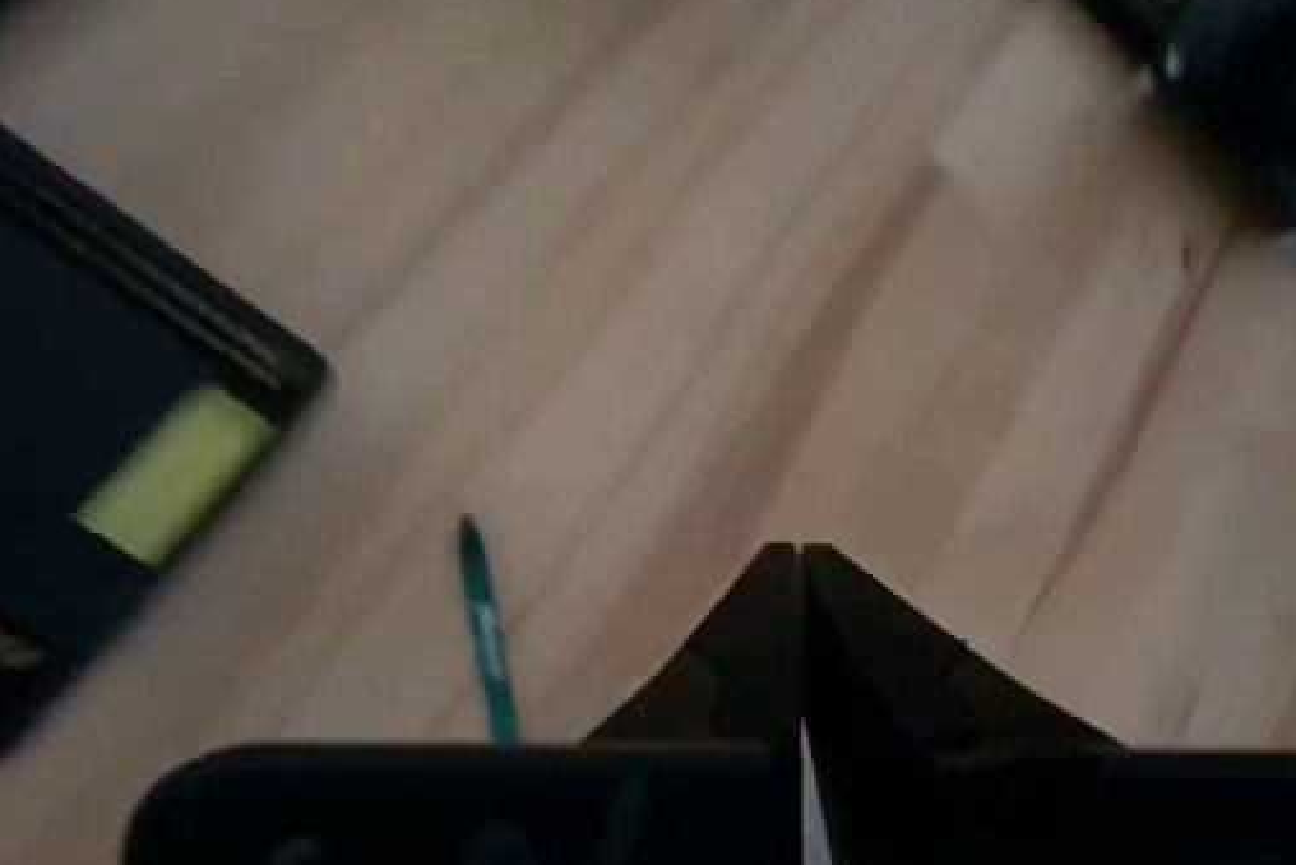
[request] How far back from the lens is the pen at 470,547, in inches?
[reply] 10.1in
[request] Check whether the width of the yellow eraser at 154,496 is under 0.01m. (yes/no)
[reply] no
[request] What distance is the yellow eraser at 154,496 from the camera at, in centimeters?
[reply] 22.6cm
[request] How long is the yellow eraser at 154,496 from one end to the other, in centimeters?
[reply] 5.0cm
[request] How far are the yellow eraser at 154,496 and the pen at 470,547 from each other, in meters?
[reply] 0.086m
